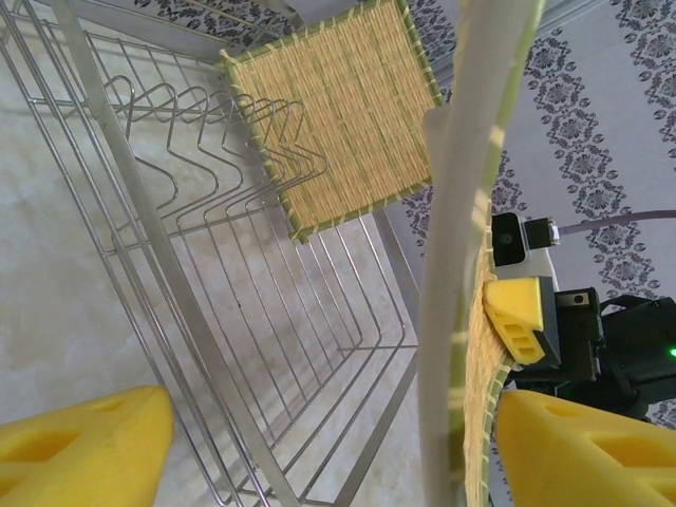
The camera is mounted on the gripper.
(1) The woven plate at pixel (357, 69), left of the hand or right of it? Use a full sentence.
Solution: Relative to the gripper, the woven plate at pixel (357, 69) is on the right.
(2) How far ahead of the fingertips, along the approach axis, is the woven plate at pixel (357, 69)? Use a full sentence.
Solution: Along the tool axis, the woven plate at pixel (357, 69) sits beyond the tool tip by 42.1 centimeters.
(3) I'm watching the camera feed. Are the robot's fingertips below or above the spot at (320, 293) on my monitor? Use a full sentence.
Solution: The robot's fingertips appear below the spot at (320, 293) in the photo.
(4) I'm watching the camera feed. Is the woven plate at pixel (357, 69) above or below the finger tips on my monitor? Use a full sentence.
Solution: In the picture, the woven plate at pixel (357, 69) is above the finger tips.
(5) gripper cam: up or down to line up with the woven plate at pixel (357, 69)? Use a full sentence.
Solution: The gripper, to aim squarely at the woven plate at pixel (357, 69), must move in the image up.
